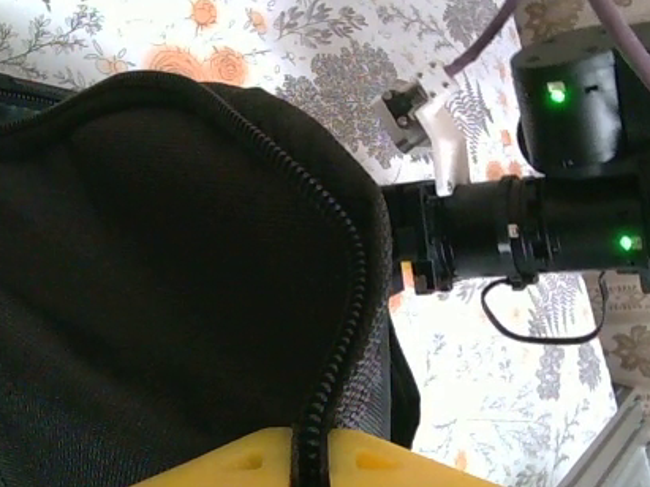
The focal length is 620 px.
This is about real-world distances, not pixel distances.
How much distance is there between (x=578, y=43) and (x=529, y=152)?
56mm

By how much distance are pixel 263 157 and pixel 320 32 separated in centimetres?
38.0

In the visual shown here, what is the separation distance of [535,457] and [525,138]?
1.290 feet

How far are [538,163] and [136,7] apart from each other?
24.7 centimetres

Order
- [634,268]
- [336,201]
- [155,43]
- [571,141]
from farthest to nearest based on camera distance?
[155,43] > [634,268] > [571,141] > [336,201]

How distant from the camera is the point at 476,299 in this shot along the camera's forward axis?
56.7 cm

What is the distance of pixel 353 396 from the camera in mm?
94

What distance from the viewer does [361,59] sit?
504 millimetres

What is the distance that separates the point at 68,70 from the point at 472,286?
0.387m

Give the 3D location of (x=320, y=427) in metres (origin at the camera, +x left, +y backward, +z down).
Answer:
(0.001, -0.086, 0.025)

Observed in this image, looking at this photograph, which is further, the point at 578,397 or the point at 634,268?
the point at 578,397

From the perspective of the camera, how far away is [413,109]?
0.362m

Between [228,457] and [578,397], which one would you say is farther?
[578,397]

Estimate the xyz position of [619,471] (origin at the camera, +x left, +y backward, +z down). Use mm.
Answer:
(-332, -711, 258)

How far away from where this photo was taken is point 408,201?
345 mm

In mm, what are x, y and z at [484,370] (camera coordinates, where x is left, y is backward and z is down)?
(-143, -560, 114)

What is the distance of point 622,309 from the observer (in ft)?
2.516

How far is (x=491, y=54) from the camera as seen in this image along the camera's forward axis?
0.655 meters

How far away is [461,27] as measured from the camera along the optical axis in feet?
2.039

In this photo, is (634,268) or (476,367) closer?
(634,268)

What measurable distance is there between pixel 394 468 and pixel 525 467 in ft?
1.863

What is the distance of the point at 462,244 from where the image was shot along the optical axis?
0.352m

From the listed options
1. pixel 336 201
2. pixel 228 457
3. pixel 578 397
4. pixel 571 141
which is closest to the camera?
pixel 228 457
